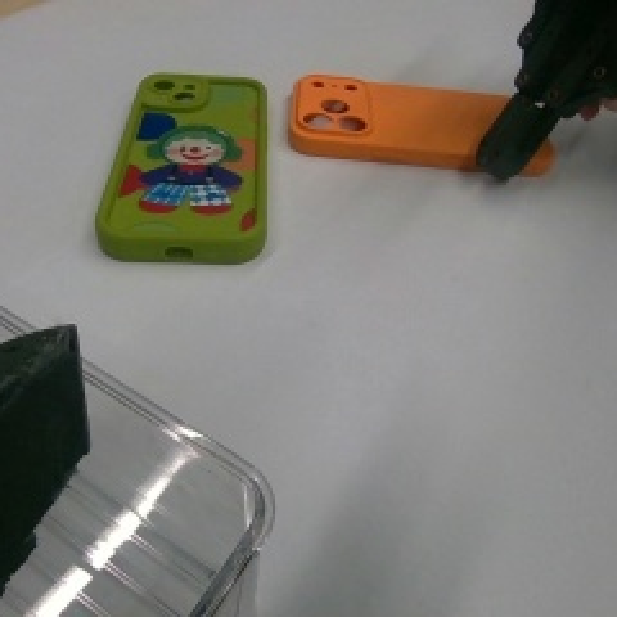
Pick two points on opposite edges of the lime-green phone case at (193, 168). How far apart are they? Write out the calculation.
True size ≈ 7.3 cm
Edges: (113, 166), (264, 170)
Apparent size = √((264 - 113)² + (170 - 166)²) = 151 px
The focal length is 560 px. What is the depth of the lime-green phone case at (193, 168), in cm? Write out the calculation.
Depth = focal length × true size / apparent size = 560 × 7.3 / 151 = 27.1 cm
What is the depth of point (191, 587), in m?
0.160
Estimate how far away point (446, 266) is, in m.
0.263
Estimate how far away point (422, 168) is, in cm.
31.4
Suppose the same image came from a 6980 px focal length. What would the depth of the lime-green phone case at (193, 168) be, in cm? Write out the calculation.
Depth = focal length × true size / apparent size = 6980 × 7.3 / 151 = 337.4 cm
